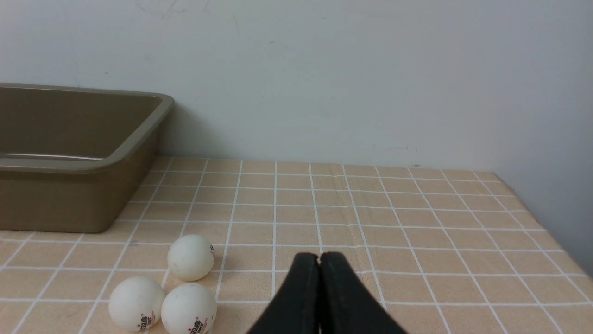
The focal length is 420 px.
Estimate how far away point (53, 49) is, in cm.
52.9
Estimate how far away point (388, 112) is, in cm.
57.3
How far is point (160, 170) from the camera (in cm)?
55.2
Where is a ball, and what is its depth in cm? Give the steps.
Position in the image: (136, 298)
Edges: (109, 297), (160, 309)
Span in the image = √((160 − 109)² + (309 − 297)²) = 52 px
Physical span ≈ 3.7 cm
Distance = focal length × physical span / span in the image = 420 × 3.7 / 52 = 29.9 cm
